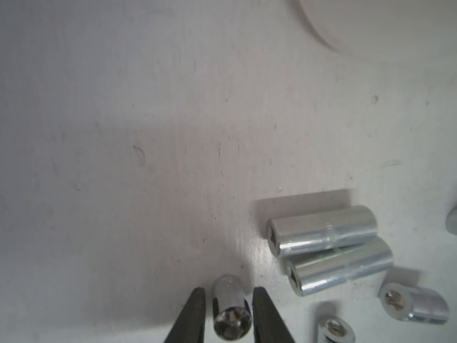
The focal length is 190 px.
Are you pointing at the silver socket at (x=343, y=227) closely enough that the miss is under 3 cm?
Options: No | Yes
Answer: No
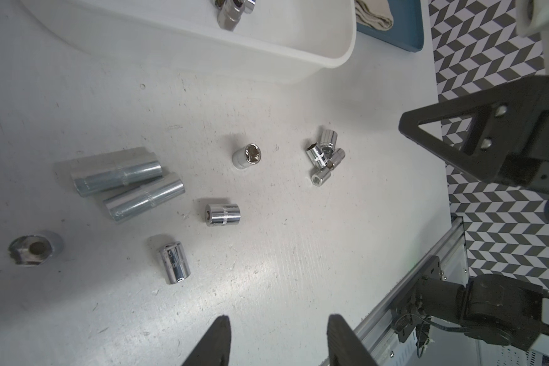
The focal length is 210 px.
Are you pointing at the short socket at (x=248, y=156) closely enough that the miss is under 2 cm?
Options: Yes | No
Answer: No
